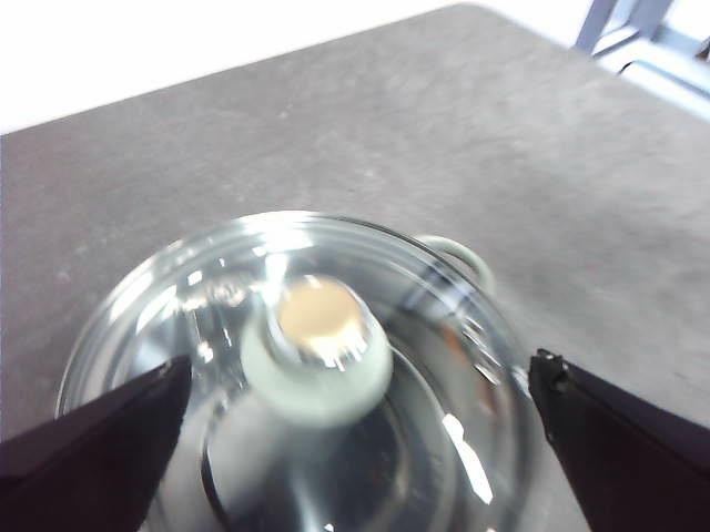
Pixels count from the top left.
**From the camera's viewpoint, is the lid near (366, 444) closer in than point (149, 21)?
A) No B) Yes**
B) Yes

**Estimate how far from the lens the knob near (318, 353) is.
A) 11.6 centimetres B) 41.4 centimetres C) 6.1 centimetres D) 21.9 centimetres**
D) 21.9 centimetres

**Need depth of point (102, 387) from the camera.
A) 13.2 centimetres B) 26.4 centimetres**
B) 26.4 centimetres

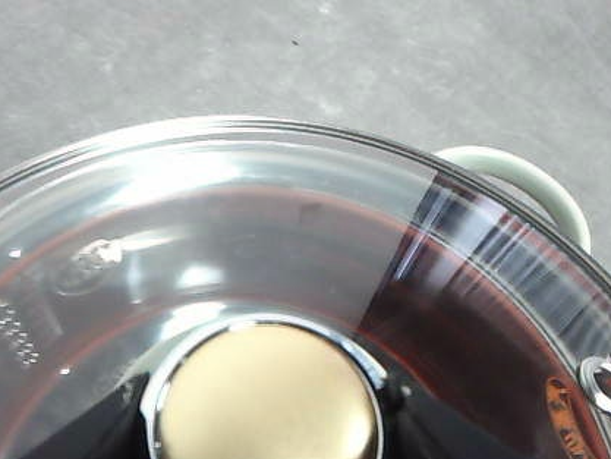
**From the camera's viewpoint, is the pot handle near (519, 178) closer in than point (364, 251)?
A) No B) Yes**
A) No

**Estimate how far from the lens point (195, 88) is.
A) 64.4 centimetres B) 42.5 centimetres**
B) 42.5 centimetres

**Need depth of point (167, 289) from the camera.
A) 41.1 centimetres B) 20.4 centimetres**
B) 20.4 centimetres

